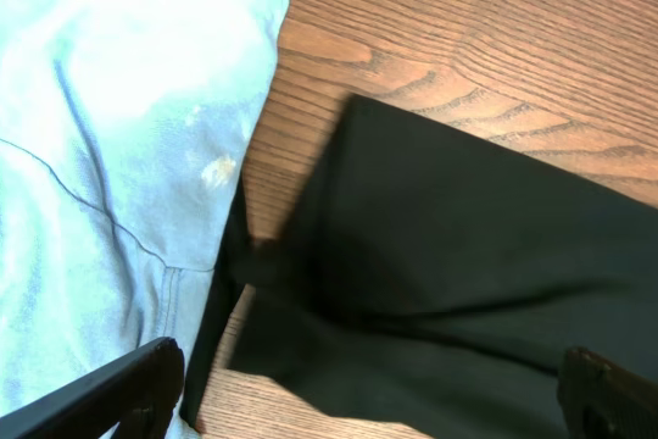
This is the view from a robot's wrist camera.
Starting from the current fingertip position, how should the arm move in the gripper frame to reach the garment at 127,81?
left 12.1 cm, up 4.9 cm and forward 13.3 cm
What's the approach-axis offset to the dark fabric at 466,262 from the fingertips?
~14.7 cm
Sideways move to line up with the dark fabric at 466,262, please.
right 5.9 cm
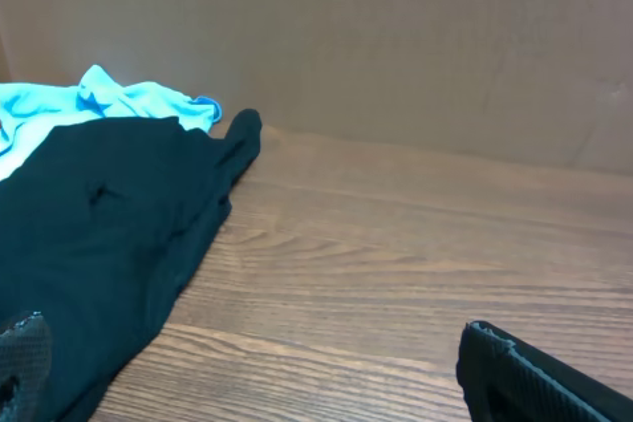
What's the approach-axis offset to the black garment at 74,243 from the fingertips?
~19.2 cm
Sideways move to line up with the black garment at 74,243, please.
left 13.3 cm
